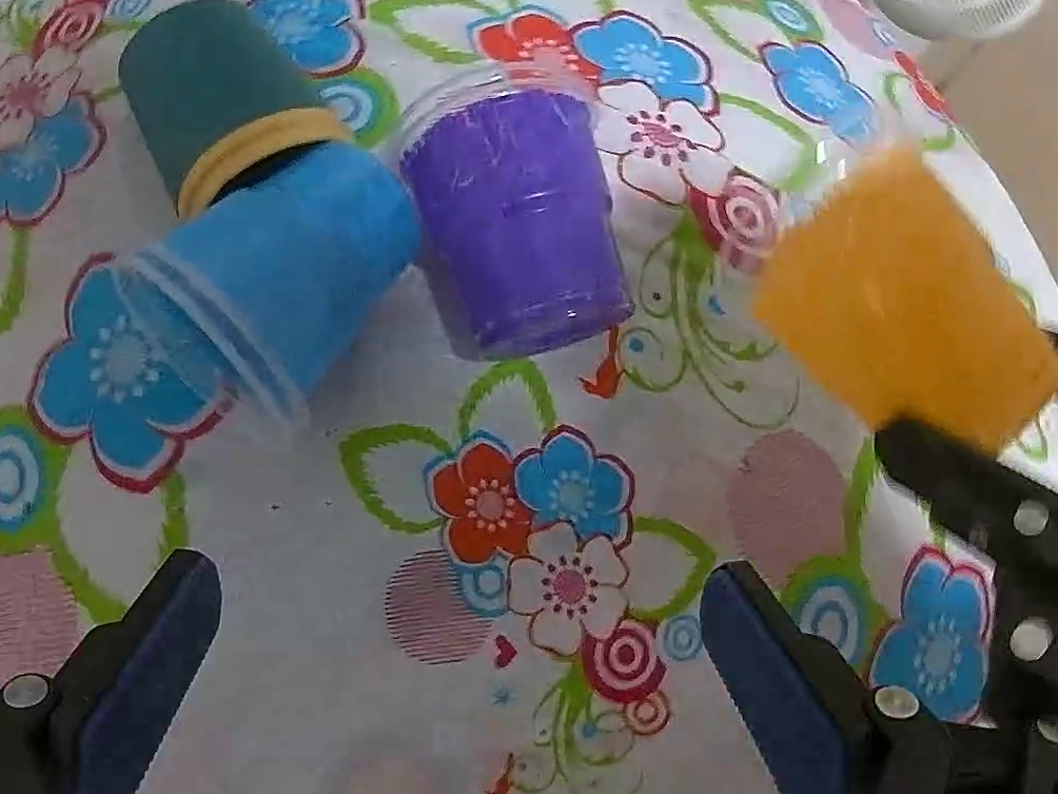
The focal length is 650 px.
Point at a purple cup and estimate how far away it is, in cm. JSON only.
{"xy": [517, 225], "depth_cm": 18.3}
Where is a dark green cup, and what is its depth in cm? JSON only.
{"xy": [213, 98], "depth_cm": 19.4}
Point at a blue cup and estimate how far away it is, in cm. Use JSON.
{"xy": [260, 288], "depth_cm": 16.3}
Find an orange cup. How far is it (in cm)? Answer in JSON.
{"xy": [902, 309], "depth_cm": 11.5}
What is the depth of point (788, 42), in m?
0.306
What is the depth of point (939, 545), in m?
0.215
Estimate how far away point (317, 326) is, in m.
0.177
